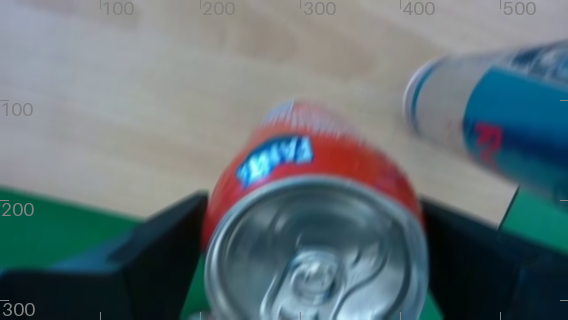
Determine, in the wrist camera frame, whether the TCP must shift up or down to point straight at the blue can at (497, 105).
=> up
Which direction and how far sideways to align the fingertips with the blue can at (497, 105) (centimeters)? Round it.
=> right by 6
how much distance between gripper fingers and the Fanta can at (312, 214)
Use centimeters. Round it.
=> 4
